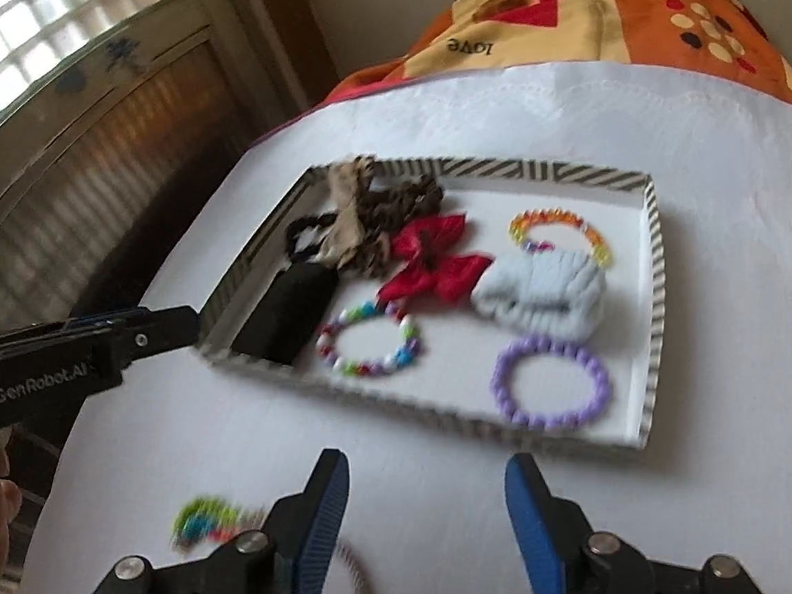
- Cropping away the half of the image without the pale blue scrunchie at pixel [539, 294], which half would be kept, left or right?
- Right
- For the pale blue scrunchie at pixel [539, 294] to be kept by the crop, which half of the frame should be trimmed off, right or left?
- Left
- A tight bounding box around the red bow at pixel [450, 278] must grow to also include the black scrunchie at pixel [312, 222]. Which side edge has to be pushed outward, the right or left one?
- Left
